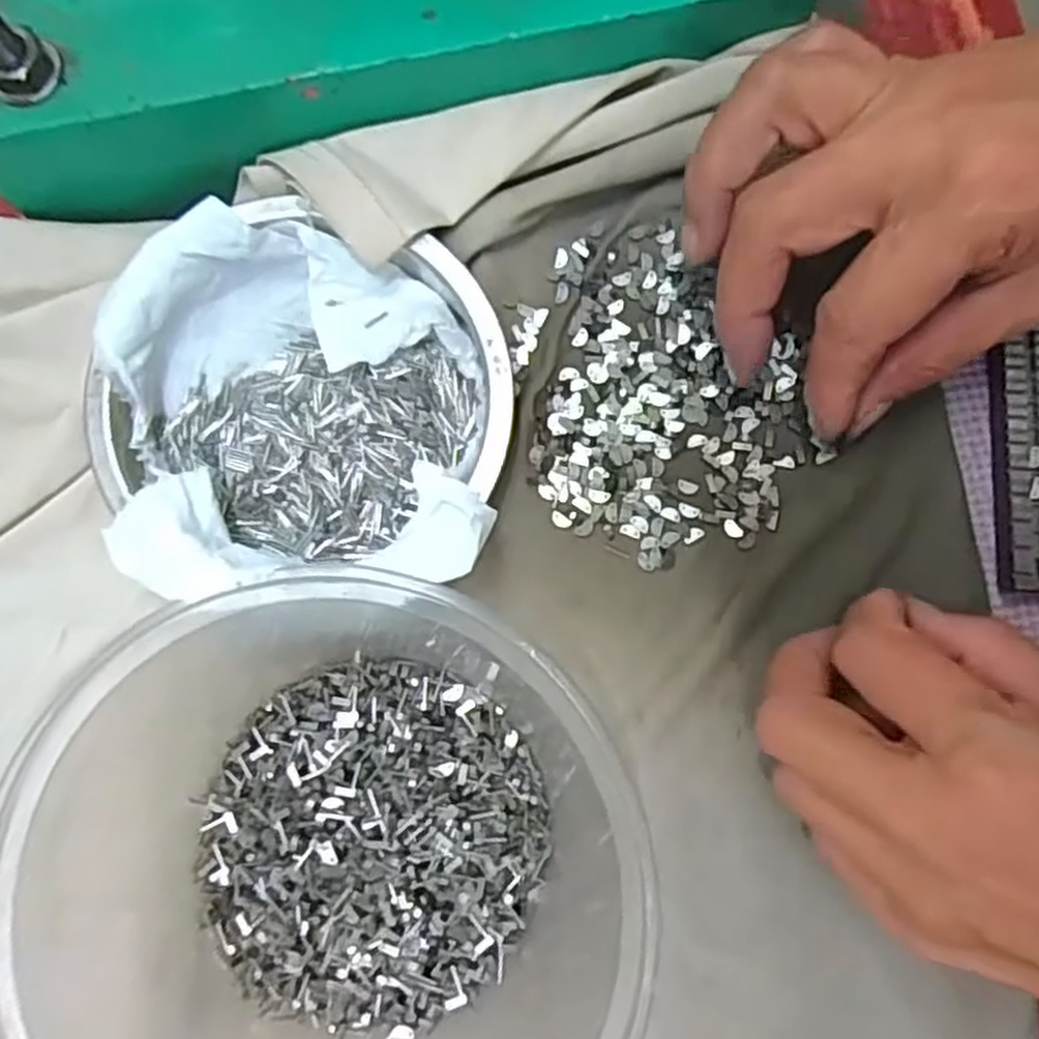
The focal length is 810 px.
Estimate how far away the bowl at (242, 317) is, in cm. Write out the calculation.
Edge pixels: (86, 397), (513, 397)
Real span ~ 12.7 cm
Span in pixels = 513 - 86 = 427 px
Distance from the camera = focal length * real span / span in pixels = 810 * 12.7 / 427 = 24.1 cm
